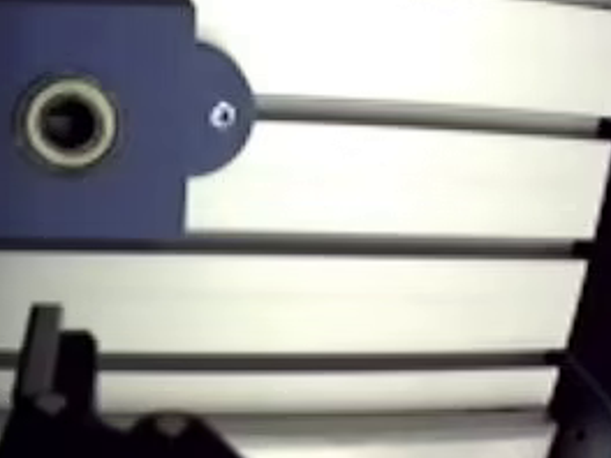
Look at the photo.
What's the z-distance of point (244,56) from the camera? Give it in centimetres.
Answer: ~29 cm
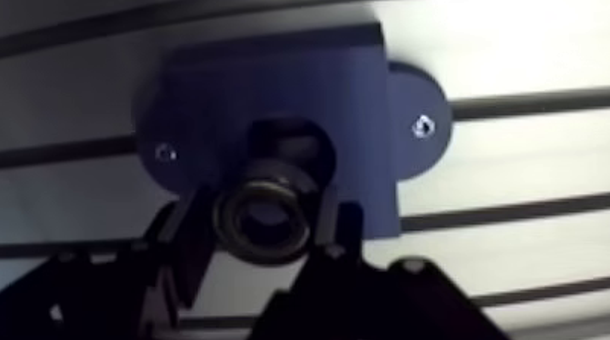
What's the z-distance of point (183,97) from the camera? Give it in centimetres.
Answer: ~19 cm
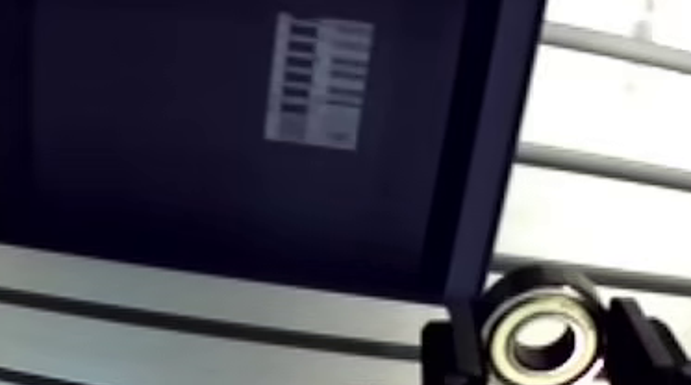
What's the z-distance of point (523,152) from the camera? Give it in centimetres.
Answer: ~28 cm
